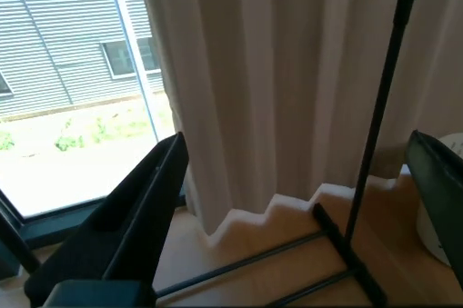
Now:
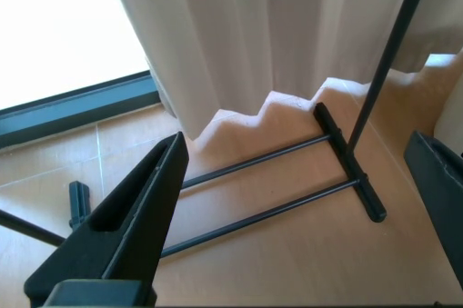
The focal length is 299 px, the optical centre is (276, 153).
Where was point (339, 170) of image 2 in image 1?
[339, 262]
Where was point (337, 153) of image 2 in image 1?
[336, 245]
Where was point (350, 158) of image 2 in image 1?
[348, 248]
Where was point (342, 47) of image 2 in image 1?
[331, 159]
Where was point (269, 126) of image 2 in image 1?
[274, 225]
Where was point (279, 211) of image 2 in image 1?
[289, 301]
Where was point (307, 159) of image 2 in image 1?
[310, 252]
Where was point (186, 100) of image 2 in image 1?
[209, 201]
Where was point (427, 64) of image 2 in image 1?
[402, 172]
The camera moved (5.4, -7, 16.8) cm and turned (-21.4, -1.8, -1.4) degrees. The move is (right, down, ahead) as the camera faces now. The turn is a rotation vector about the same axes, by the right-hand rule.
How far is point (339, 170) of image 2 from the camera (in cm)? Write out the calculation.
In image 1: (339, 262)
Lens distortion: small
With the camera's turn undone = (339, 262) rotated by (21.4, 1.8, 1.4) degrees = (344, 148)
Parallax in y = 148 - 170 = -22 px
Pixels from centre = 148 - 153 = -5 px
Depth = (focal length * move down - pixels from centre * move ahead) / parallax = (299 * (-7) - (-5) * 16.8) / (-22) = (-2093 - (-84)) / (-22) = -2009 / (-22) = 91.3 cm
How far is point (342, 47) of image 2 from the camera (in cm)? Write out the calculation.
In image 1: (331, 159)
Lens distortion: small
With the camera's turn undone = (331, 159) rotated by (21.4, 1.8, 1.4) degrees = (346, 44)
Parallax in x = 346 - 342 = 4 px, too small to triangulate
Estimated depth ~ 91.7 cm
